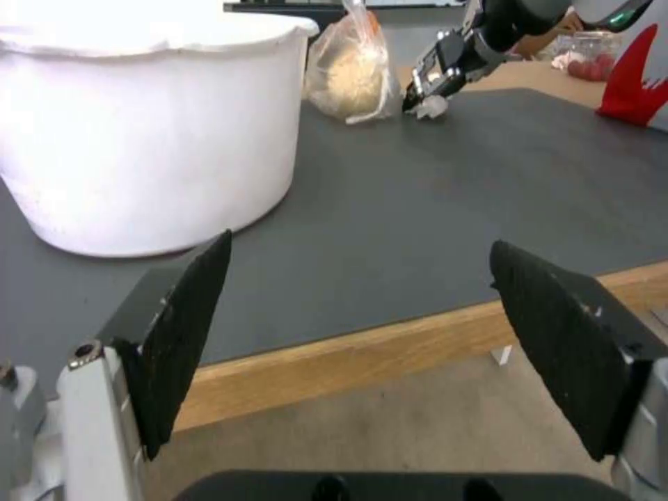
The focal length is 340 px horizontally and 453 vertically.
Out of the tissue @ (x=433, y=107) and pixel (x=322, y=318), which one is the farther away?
the tissue @ (x=433, y=107)
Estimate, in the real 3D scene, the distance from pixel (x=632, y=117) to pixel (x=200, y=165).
52.3 centimeters
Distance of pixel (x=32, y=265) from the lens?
19.0 centimeters
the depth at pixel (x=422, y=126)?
39.7 centimeters
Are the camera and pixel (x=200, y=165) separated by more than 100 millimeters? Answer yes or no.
yes
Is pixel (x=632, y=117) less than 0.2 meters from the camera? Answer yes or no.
no
